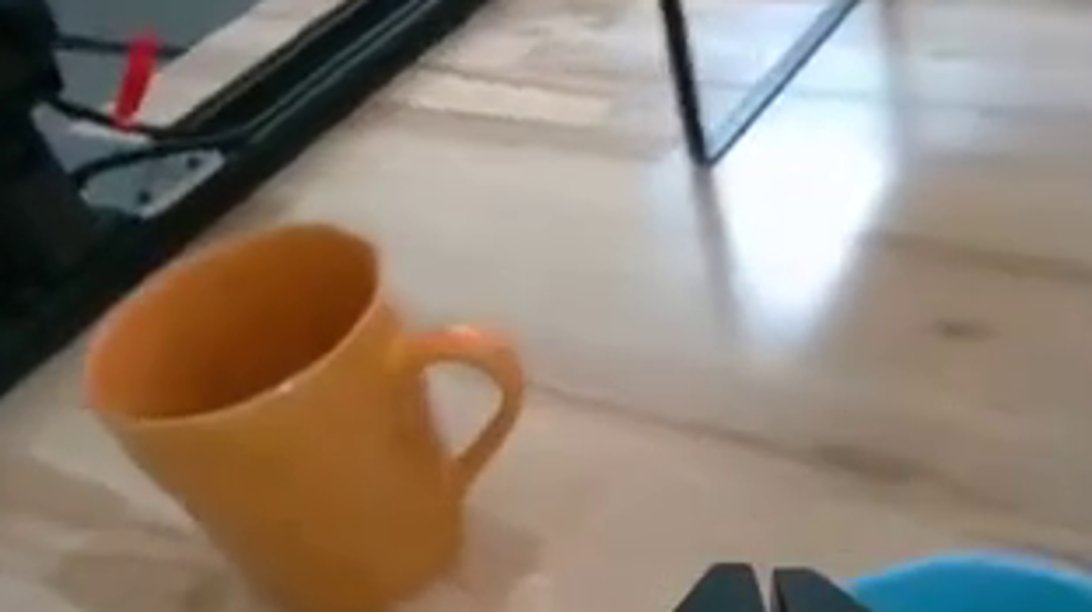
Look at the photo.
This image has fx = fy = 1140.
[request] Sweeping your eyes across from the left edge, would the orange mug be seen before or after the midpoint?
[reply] Before.
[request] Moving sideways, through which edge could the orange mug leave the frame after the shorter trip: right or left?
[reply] Left.
